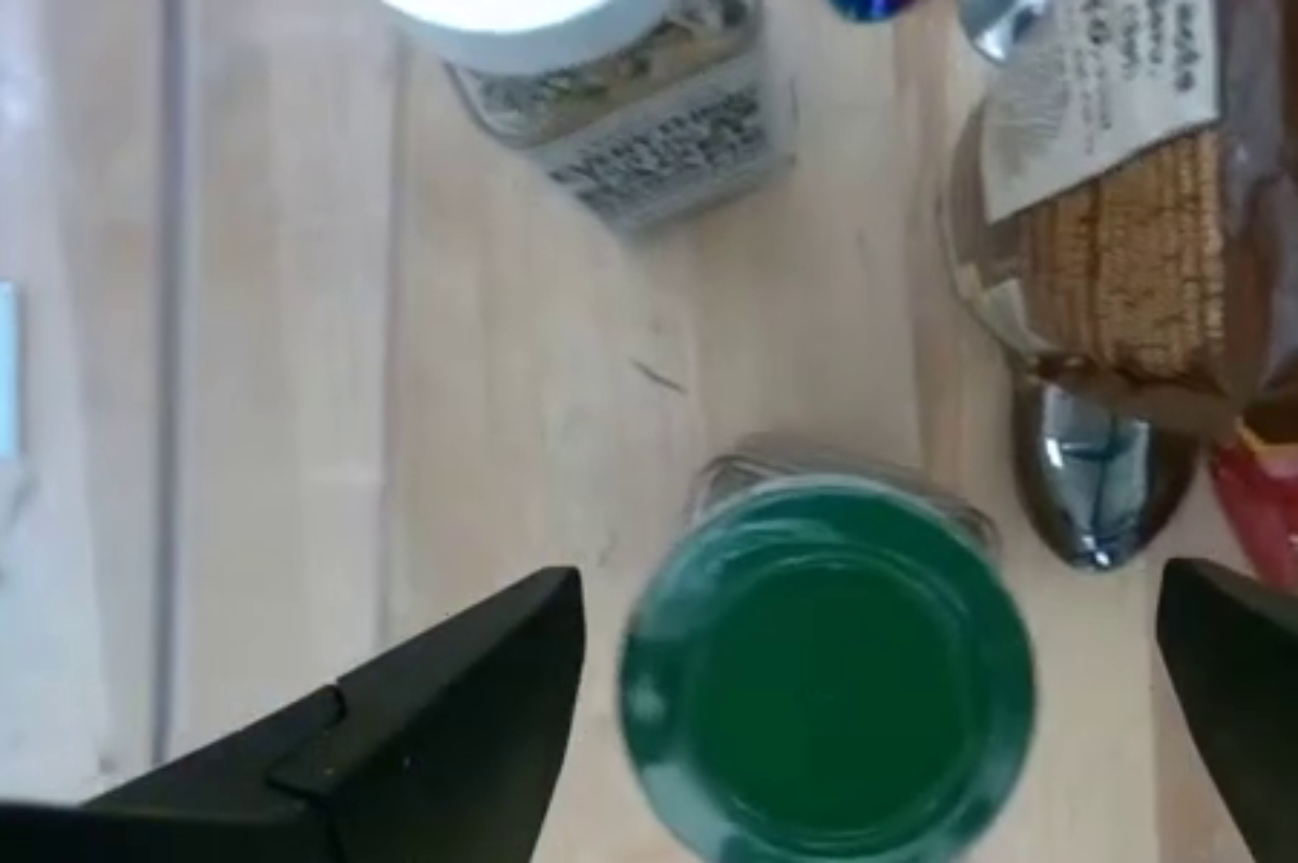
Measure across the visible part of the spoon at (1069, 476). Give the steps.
Real span ≈ 3.3 cm
Edges: (1014, 453), (1170, 520)
Span in pixels = sqrt((1170 - 1014)^2 + (520 - 453)^2) = 170 px
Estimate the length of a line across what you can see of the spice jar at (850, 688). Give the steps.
Real span ≈ 4.2 cm
Edges: (643, 592), (1021, 768)
Span in pixels = sqrt((1021 - 643)^2 + (768 - 592)^2) = 417 px
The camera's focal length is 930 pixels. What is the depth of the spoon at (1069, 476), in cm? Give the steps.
Distance = focal length * real span / span in pixels = 930 * 3.3 / 170 = 18.1 cm
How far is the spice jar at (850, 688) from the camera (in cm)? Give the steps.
Distance = focal length * real span / span in pixels = 930 * 4.2 / 417 = 9.4 cm
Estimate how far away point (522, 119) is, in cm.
12.1
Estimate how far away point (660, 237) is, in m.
0.202
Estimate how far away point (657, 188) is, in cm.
16.8
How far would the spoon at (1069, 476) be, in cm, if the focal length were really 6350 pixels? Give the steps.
Distance = focal length * real span / span in pixels = 6350 * 3.3 / 170 = 123.3 cm
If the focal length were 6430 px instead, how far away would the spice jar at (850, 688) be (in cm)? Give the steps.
Distance = focal length * real span / span in pixels = 6430 * 4.2 / 417 = 64.8 cm
